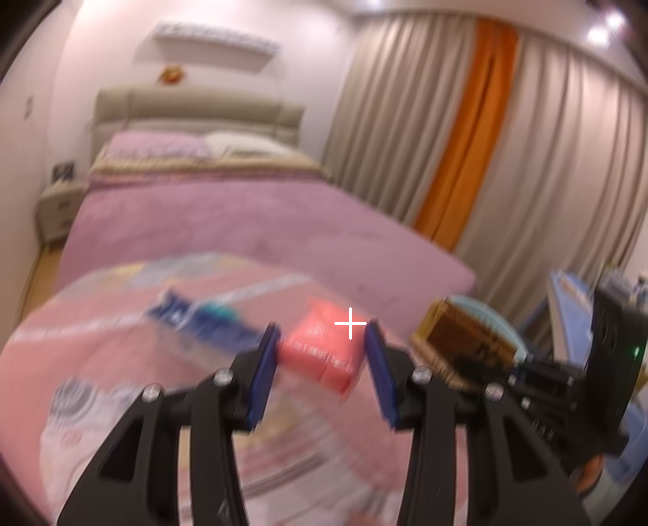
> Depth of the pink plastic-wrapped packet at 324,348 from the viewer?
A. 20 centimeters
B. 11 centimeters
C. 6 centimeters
B
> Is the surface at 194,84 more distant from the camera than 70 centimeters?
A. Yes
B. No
A
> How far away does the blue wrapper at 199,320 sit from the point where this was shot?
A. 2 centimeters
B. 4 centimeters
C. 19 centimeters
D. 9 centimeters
C
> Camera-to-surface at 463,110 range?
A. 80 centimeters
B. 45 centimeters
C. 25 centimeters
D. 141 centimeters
D
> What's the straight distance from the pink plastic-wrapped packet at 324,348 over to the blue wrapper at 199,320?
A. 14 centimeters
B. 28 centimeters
A
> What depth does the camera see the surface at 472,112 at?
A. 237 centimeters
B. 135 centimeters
B
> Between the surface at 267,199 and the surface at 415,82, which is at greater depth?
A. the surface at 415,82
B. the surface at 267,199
A
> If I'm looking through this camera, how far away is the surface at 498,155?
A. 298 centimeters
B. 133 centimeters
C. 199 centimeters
B
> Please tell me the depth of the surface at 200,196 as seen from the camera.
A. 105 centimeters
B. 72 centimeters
A
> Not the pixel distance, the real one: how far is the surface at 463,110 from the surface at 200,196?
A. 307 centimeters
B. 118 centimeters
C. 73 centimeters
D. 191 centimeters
D
